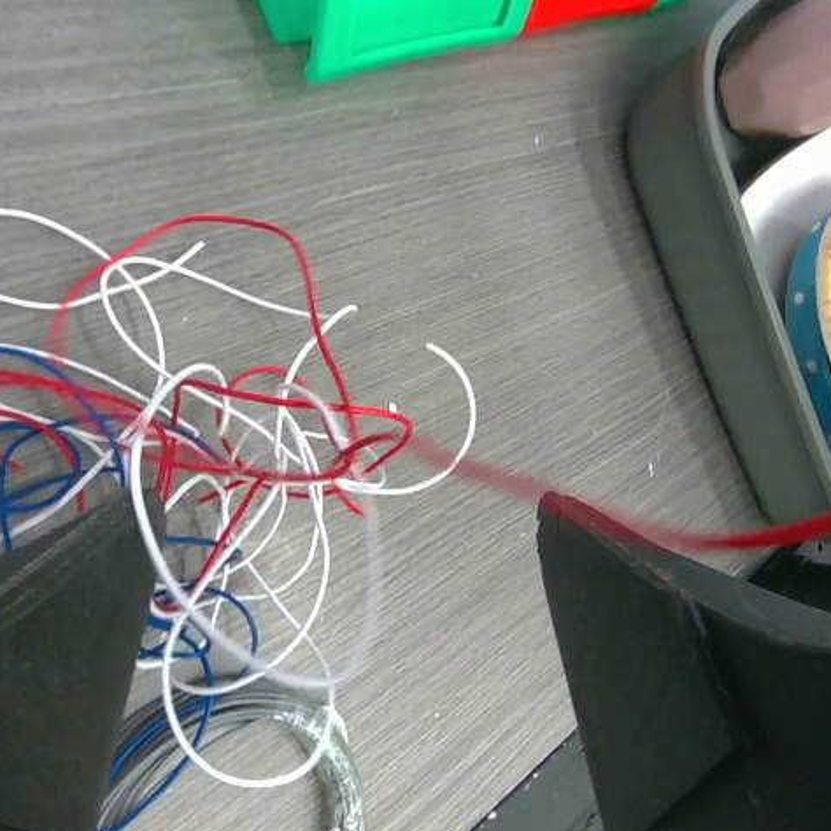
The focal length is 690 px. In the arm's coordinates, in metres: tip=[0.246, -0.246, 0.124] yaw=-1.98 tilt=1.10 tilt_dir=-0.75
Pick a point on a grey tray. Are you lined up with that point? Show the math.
Grey tray: pixel (691, 167)
Spot straight below the gripper: (178, 508)
Error right in the image ≈ 0.246 m
Error up in the image ≈ 0.174 m
Image right, in the arm's axes = (cos(yaw), sin(yaw)) = (cos(-1.98), sin(-1.98)) = (-0.398, -0.917)
Image up, in the arm's axes = (-sin(yaw), cos(yaw)) = (0.917, -0.398)
Move = error right × image right + error up × image up = 0.246 × (-0.398, -0.917) + 0.174 × (0.917, -0.398) = (0.062, -0.295) m
Target = tip + move = (0.246, -0.246) + (0.062, -0.295) = (0.308, -0.541) m
Distance to move = √(0.062² + (-0.295)²) = 0.301 m
Lined up (within 0.02 m)? 0.301 ≥ 0.02, so no
